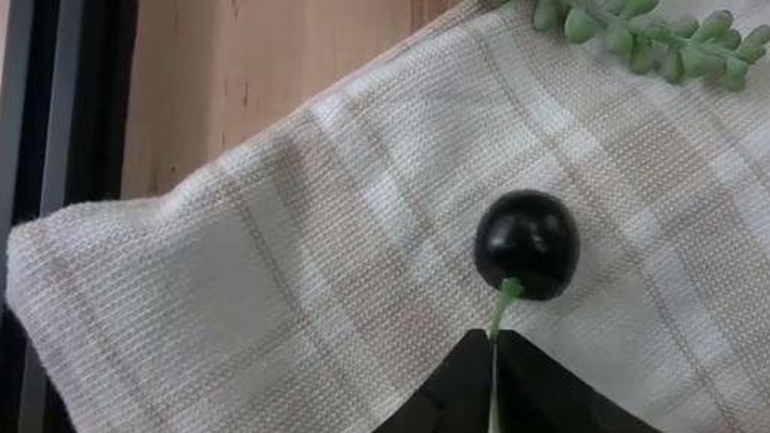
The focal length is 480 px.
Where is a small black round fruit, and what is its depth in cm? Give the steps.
Pixel: (527, 251)
Endpoints: (478, 231), (578, 256)
Span in pixels = sqrt((578 - 478)^2 + (256 - 231)^2) = 103 px
Real span: about 2.3 cm
Depth = focal length * real span / span in pixels = 480 * 2.3 / 103 = 10.7 cm
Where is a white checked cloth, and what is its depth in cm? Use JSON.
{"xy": [247, 306], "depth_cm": 11.3}
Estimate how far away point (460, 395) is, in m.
0.072
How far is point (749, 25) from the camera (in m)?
0.128
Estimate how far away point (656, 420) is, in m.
0.118
